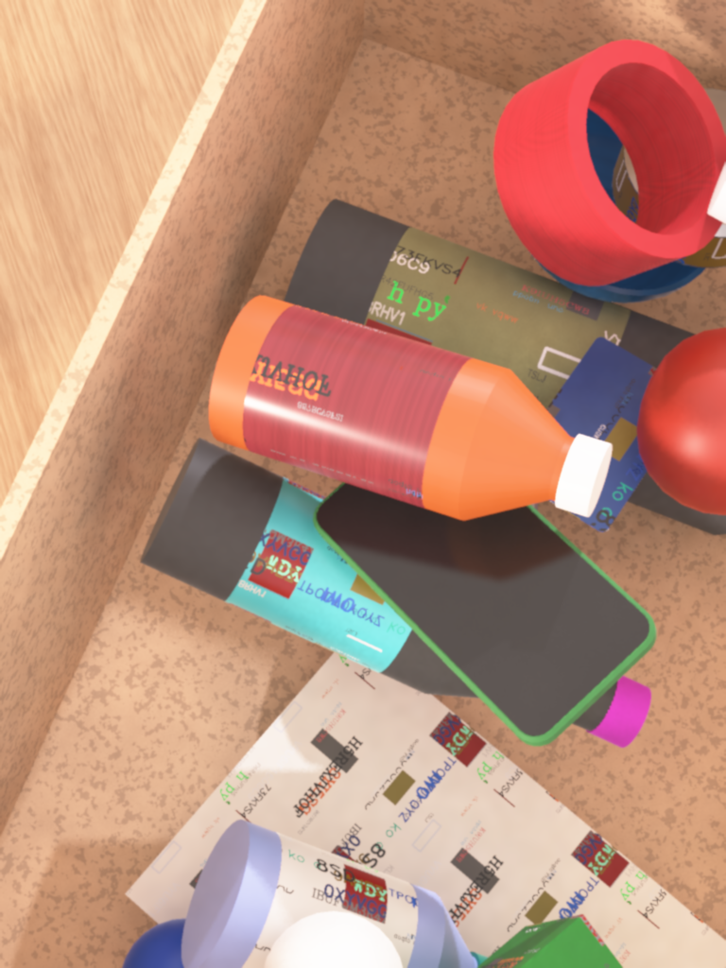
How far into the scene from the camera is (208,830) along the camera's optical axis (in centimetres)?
83.4

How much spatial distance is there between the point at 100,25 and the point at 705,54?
33.3 cm

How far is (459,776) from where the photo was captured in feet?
2.77

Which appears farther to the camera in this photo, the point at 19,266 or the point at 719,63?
the point at 19,266

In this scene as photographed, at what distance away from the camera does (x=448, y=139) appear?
96.0cm

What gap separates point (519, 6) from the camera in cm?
88.8

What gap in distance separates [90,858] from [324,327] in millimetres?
302

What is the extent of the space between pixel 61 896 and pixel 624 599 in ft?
1.06

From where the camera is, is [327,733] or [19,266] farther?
[19,266]

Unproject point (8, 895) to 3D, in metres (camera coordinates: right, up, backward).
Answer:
(-0.168, -0.195, -0.844)

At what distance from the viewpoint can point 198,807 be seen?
857 mm

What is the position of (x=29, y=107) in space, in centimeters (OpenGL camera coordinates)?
(-18.0, 20.4, -96.4)

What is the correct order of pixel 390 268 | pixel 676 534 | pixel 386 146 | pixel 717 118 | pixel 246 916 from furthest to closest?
pixel 386 146 > pixel 676 534 > pixel 390 268 > pixel 717 118 > pixel 246 916

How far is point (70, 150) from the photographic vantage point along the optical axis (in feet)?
3.14

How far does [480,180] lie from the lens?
3.128ft

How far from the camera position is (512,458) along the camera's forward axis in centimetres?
68.4

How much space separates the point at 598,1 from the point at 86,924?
50.4 cm
